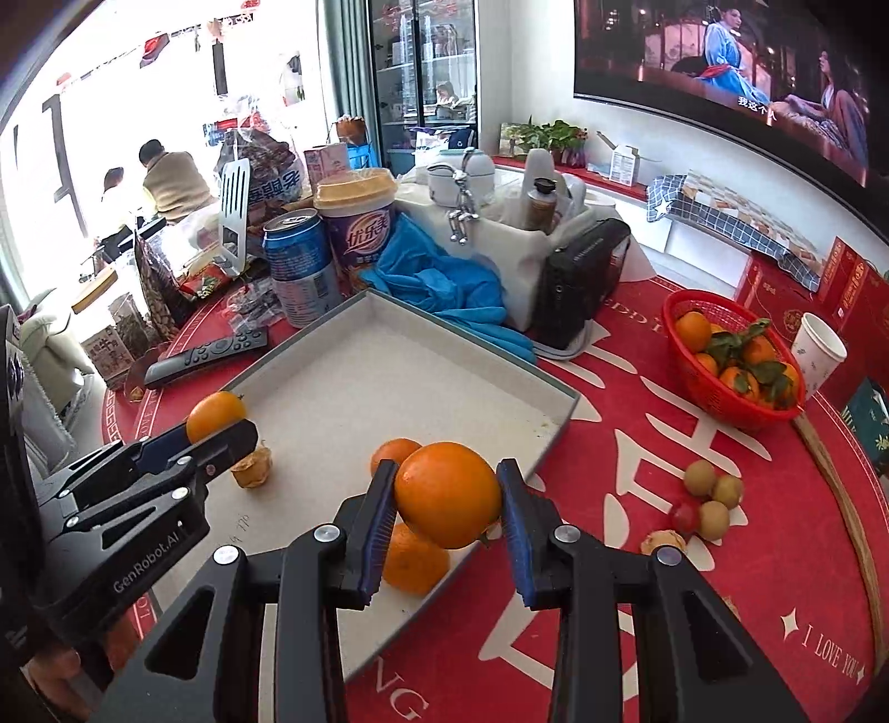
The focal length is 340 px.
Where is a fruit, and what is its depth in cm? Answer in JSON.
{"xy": [449, 500], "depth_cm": 9.4}
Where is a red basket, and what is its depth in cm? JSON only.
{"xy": [708, 392], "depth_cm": 20.9}
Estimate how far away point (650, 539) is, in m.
0.16
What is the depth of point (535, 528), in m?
0.08
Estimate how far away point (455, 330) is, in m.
0.26
